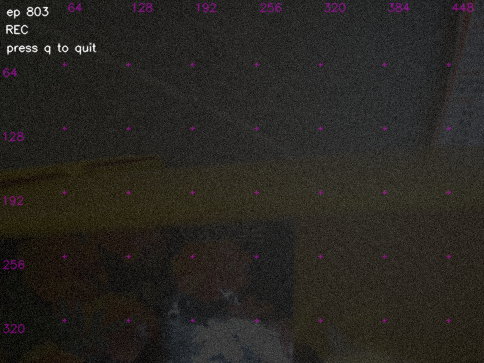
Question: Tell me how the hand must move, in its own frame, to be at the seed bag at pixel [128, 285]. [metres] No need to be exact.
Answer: It needs 0.04 m left, 0.02 m up and 0.01 m forward.

